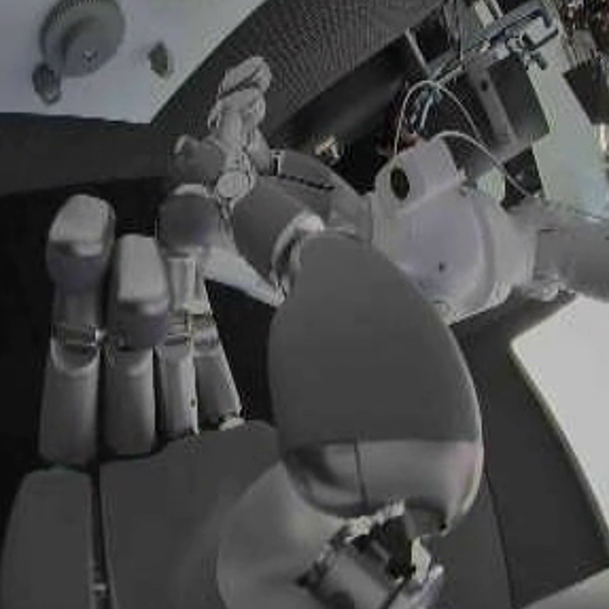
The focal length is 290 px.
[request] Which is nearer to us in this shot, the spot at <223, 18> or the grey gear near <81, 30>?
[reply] grey gear near <81, 30>
